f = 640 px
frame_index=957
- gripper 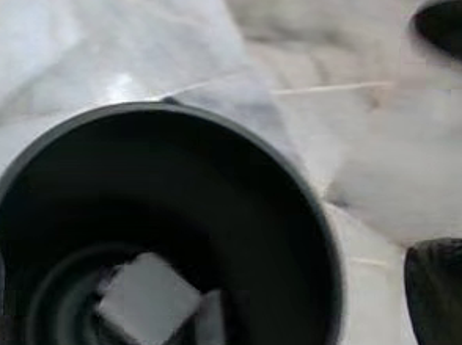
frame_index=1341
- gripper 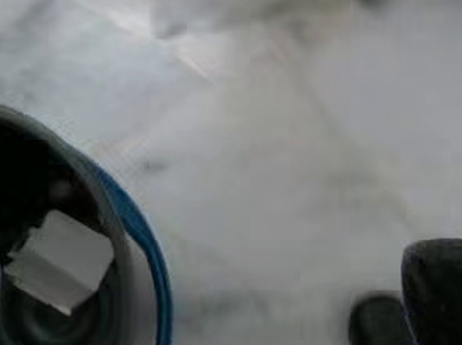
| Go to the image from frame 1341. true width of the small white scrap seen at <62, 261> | 0.095 m |
